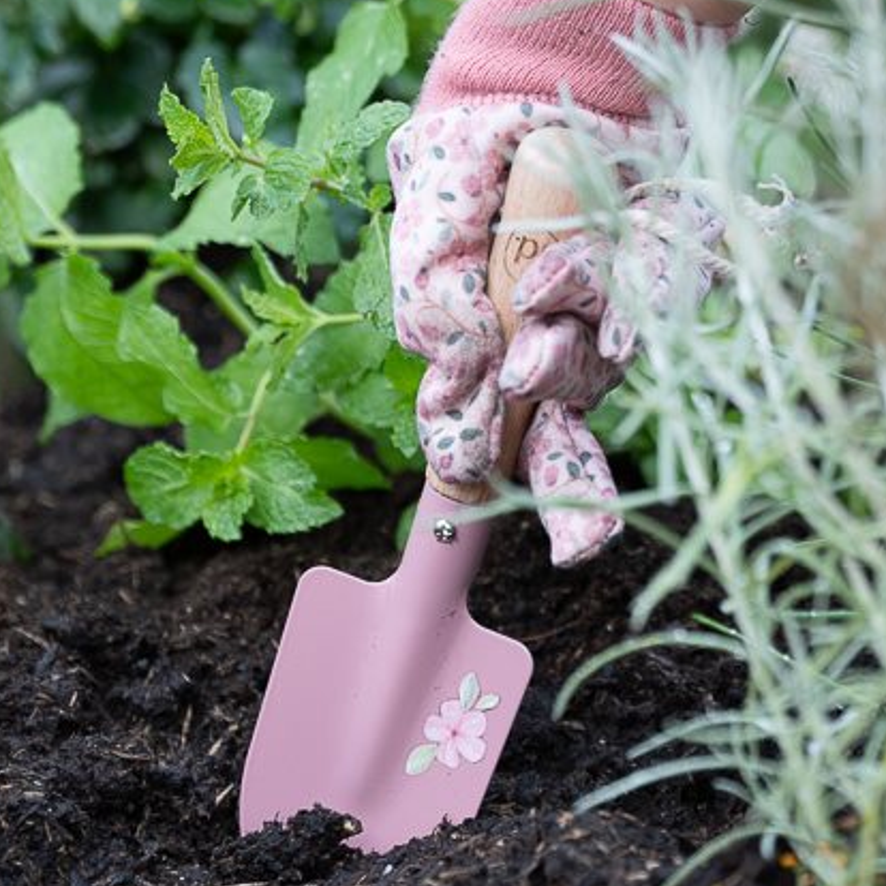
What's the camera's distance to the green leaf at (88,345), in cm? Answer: 79.7 cm
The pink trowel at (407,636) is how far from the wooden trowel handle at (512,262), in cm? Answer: 11.2 cm
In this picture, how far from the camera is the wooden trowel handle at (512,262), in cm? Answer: 62.8 cm
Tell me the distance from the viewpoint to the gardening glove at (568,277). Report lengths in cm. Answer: 60.3 cm
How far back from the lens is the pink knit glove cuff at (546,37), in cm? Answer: 62.3 cm
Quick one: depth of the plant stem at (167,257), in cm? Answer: 80.3 cm
